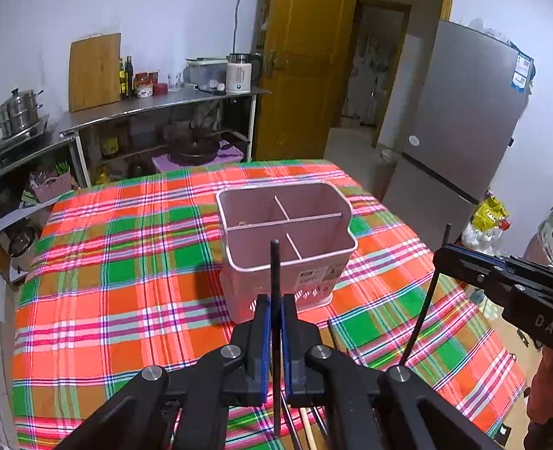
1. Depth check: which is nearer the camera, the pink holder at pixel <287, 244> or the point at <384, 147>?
The pink holder at pixel <287, 244>
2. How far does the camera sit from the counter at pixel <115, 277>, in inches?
12.4 in
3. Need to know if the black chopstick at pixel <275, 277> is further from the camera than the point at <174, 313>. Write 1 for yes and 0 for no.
0
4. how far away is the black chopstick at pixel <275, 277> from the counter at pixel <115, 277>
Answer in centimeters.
31.6 cm
